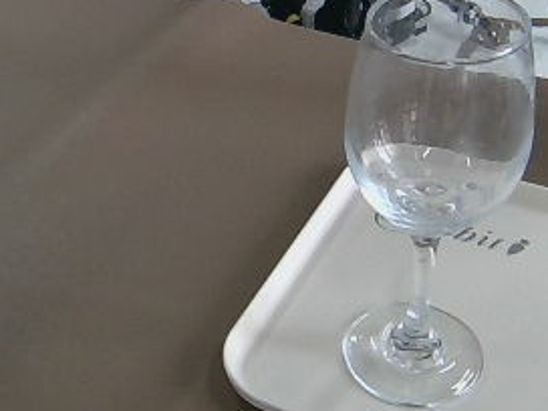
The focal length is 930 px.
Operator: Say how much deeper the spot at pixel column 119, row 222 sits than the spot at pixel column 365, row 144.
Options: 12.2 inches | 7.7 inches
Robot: 7.7 inches
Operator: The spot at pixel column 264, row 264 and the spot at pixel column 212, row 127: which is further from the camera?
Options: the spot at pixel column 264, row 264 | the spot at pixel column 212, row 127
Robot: the spot at pixel column 212, row 127
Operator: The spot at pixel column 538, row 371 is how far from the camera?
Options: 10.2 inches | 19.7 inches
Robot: 19.7 inches
